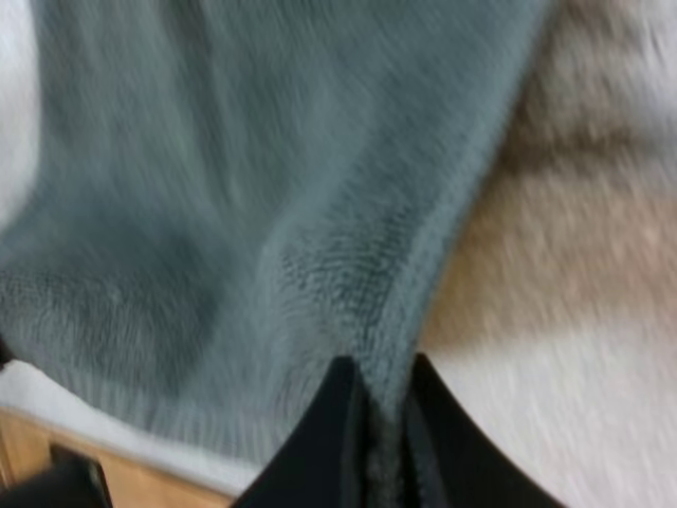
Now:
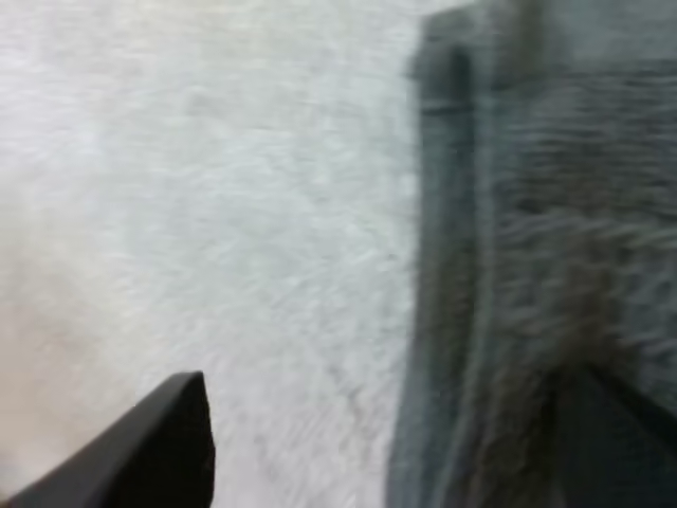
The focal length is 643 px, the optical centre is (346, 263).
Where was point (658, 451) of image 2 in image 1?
on the gripper
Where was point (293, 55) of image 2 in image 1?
out of view
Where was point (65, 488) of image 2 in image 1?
on the gripper
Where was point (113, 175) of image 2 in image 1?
out of view
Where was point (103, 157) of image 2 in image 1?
out of view
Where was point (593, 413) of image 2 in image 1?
on the gripper
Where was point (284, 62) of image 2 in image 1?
out of view
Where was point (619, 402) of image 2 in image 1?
on the gripper
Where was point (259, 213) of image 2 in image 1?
out of view
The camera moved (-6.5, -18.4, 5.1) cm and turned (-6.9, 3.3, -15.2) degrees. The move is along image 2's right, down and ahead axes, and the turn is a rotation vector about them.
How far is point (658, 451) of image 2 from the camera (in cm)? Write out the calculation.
Match in image 1: it moves with the camera, so can't triangulate
Estimated depth ≈ 8.0 cm
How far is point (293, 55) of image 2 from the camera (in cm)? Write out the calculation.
Match in image 1: out of view, so can't triangulate
Estimated depth ≈ 18.3 cm
